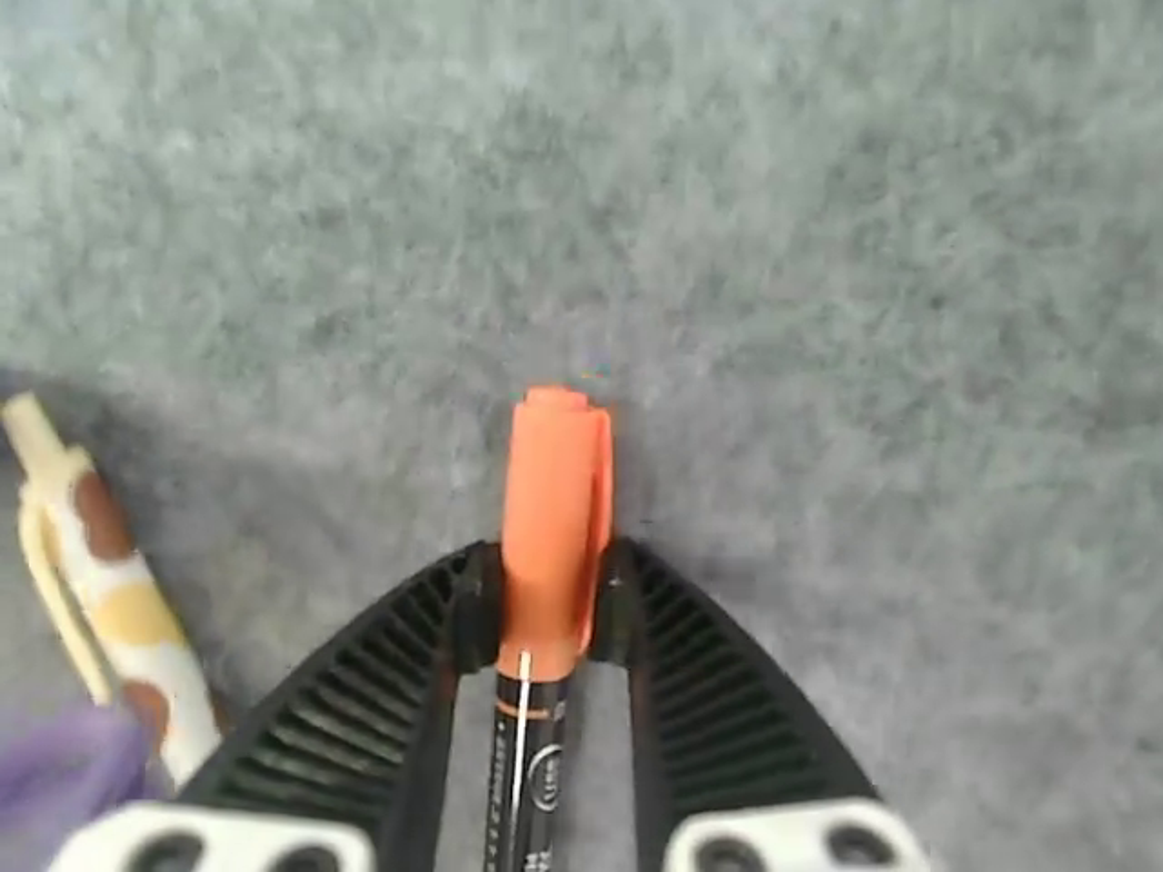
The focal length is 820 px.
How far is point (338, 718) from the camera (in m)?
0.09
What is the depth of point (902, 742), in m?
0.12
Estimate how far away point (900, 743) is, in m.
0.12
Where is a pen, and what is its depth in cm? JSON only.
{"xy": [128, 645], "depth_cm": 12.8}
